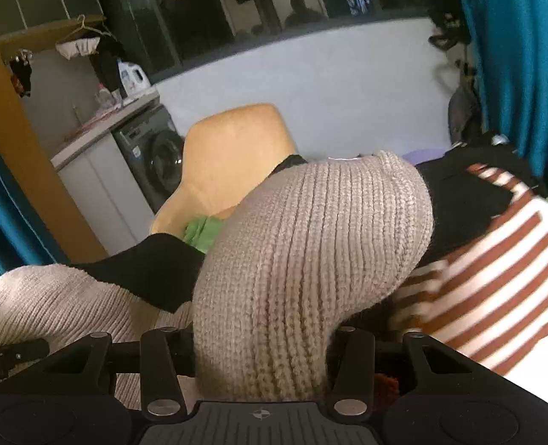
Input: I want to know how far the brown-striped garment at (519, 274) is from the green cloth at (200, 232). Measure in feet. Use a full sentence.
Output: The vector from the brown-striped garment at (519, 274) to the green cloth at (200, 232) has a length of 3.5 ft.
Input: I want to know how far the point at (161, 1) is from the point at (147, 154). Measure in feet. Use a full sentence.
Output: The vector from the point at (161, 1) to the point at (147, 154) has a length of 3.8 ft.
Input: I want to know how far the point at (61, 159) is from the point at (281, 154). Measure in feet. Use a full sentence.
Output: The vector from the point at (61, 159) to the point at (281, 154) has a length of 3.6 ft.
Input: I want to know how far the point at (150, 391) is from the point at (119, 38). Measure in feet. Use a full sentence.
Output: The vector from the point at (150, 391) to the point at (119, 38) has a length of 8.6 ft.
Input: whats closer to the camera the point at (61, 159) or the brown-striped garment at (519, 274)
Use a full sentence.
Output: Looking at the point at (61, 159) and the brown-striped garment at (519, 274), the camera sits closer to the brown-striped garment at (519, 274).
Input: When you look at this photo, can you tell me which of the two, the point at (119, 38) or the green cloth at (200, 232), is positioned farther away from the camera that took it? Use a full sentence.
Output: Between the green cloth at (200, 232) and the point at (119, 38), the one that lies farther from the camera is the point at (119, 38).
